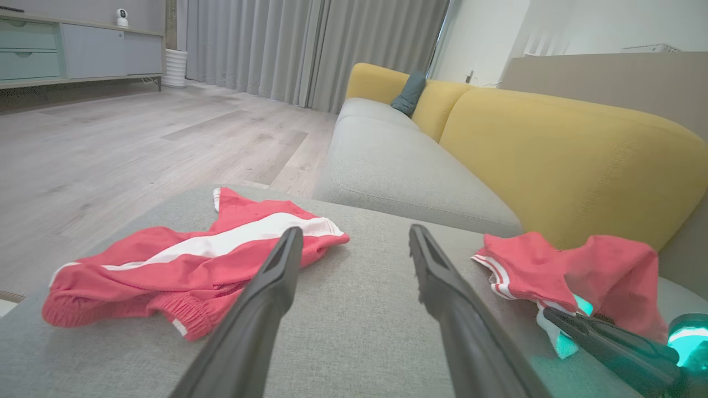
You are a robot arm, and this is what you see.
Q1. Hey, which is nearer the camera, the spot at [579, 17] or the grey seat located at [399, 166]?
(1) the spot at [579, 17] (2) the grey seat located at [399, 166]
A1. (2)

Q2. Hey, which is nearer the camera, the spot at [375, 150] or the spot at [418, 101]?
(1) the spot at [418, 101] (2) the spot at [375, 150]
A2. (2)

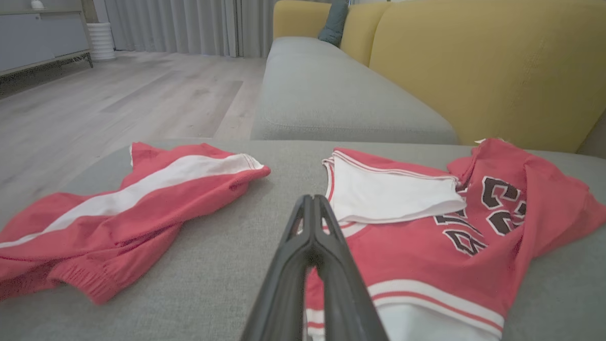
Q3. Hey, which is nearer the camera, the yellow backrest located at [494, 63] or the jersey located at [418, 251]?
(1) the yellow backrest (2) the jersey
A3. (2)

Q4. Hey, which is nearer the camera, the spot at [543, 296] or the spot at [578, 129]?
(1) the spot at [543, 296] (2) the spot at [578, 129]
A4. (1)

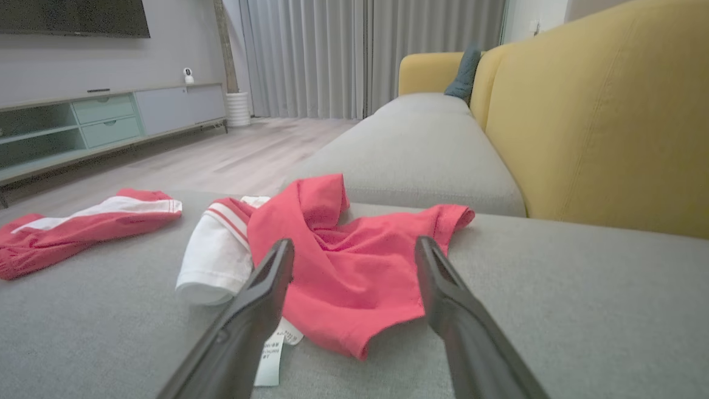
Q5. Hey, which is nearer the camera, the shirt located at [349, 266] or the low TV cabinet located at [81, 126]?
(1) the low TV cabinet (2) the shirt
A5. (2)

Q6. Hey, which is nearer the camera, the spot at [280, 70] or the spot at [434, 198]?
(1) the spot at [280, 70] (2) the spot at [434, 198]
A6. (2)

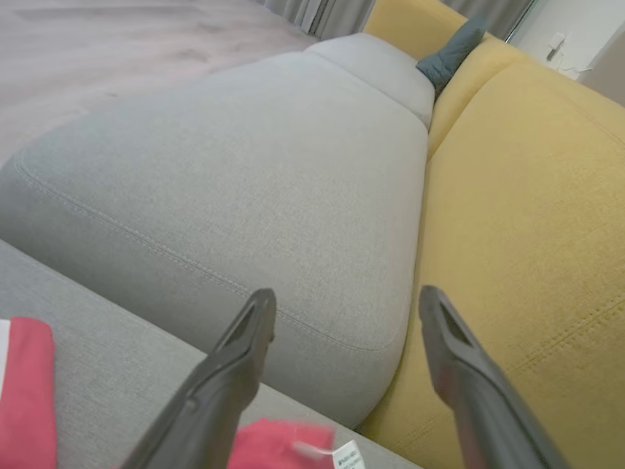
Q7. Hey, which is nearer the camera, the spot at [529, 446] or the spot at [71, 419]?
(1) the spot at [529, 446] (2) the spot at [71, 419]
A7. (1)

Q8. Hey, which is nearer the camera, the spot at [341, 467] or the spot at [597, 68]?
(1) the spot at [597, 68] (2) the spot at [341, 467]
A8. (2)

